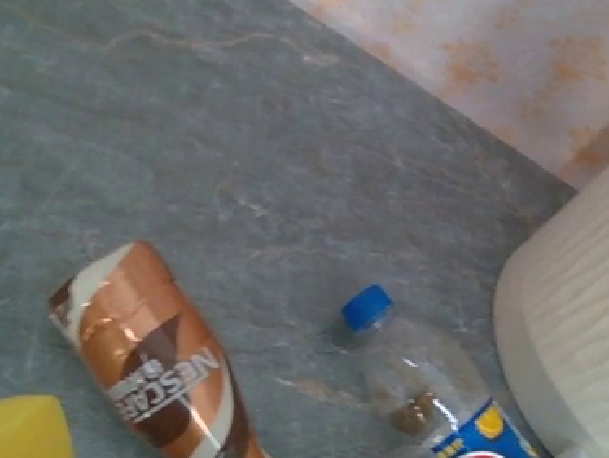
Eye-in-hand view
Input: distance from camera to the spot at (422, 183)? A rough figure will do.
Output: 20 in
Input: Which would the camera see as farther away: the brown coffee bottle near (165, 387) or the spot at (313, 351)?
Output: The spot at (313, 351)
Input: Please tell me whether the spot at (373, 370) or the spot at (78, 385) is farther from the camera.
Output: The spot at (373, 370)
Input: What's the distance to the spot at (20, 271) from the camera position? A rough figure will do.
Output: 14 in
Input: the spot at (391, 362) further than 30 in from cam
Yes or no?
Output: No
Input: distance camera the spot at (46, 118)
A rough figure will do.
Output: 16 in
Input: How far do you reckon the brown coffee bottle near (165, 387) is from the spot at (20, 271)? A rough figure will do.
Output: 5 in
